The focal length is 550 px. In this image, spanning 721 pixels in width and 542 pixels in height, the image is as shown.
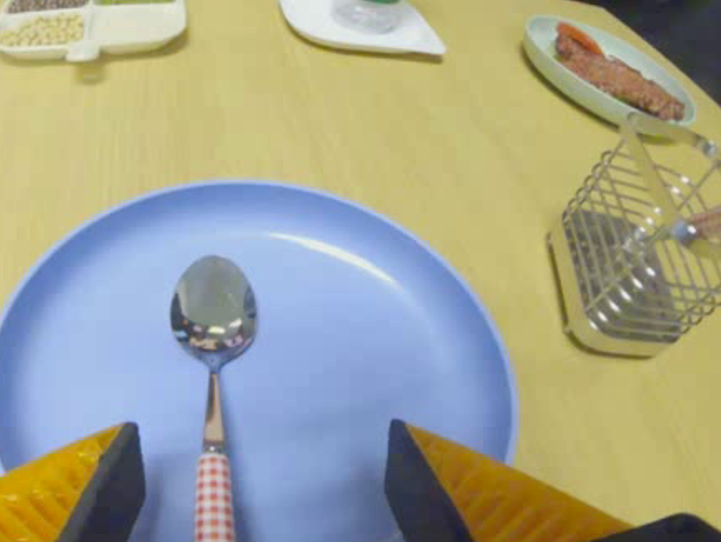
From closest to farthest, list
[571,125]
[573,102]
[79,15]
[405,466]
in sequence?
[405,466], [79,15], [571,125], [573,102]

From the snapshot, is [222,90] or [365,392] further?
[222,90]

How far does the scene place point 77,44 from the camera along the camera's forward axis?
30.8cm

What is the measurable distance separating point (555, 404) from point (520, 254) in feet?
0.34

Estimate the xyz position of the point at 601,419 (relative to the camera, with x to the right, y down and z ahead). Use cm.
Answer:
(12.2, 8.6, 24.6)

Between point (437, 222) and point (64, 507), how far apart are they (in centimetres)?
25.5

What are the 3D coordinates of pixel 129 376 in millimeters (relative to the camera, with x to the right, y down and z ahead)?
(-88, 49, 196)

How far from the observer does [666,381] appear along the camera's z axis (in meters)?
0.27

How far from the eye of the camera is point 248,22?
421 millimetres

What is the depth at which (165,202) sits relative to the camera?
9.18 inches

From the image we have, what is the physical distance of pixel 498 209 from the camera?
0.33 metres

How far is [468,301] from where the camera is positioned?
23.4cm

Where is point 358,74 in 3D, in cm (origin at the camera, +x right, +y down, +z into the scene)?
(0.2, -17.5, 40.2)

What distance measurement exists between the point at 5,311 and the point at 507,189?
298mm

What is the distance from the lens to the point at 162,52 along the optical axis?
35.9 centimetres

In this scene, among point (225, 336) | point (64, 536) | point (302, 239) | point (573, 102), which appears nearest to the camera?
point (64, 536)

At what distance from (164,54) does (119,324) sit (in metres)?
0.26

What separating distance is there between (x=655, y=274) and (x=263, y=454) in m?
0.19

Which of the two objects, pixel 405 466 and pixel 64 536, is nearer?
pixel 64 536

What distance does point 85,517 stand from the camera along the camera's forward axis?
9.2 cm

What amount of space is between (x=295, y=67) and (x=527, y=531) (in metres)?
0.38

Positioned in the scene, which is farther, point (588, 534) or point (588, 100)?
point (588, 100)

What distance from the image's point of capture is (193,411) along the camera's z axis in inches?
7.66
